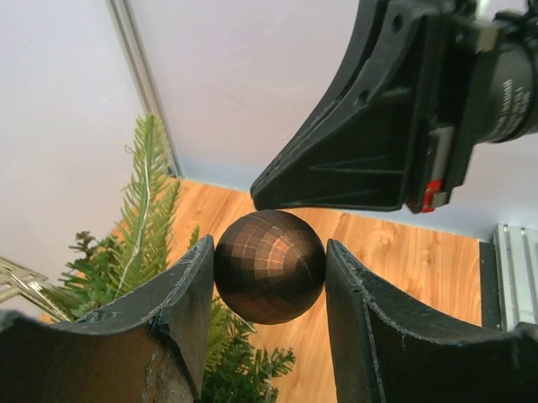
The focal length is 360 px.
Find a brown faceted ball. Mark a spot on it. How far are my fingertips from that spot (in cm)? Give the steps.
Where the fingertips would meet: at (271, 247), depth ≈ 14.9 cm
Brown faceted ball: at (269, 258), depth ≈ 13.4 cm
Ahead = object depth − fingertip depth = 13.4 − 14.9 = -1.5 cm
Right of the fingertips ≈ -0.1 cm
Down from the fingertips ≈ 0.2 cm
Straight-line distance = √(ahead² + right² + down²) = √((-1.5)² + (-0.1)² + 0.2²) = 1.5 cm
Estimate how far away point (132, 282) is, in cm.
17.7
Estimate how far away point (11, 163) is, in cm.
53.4
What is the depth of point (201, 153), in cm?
84.7
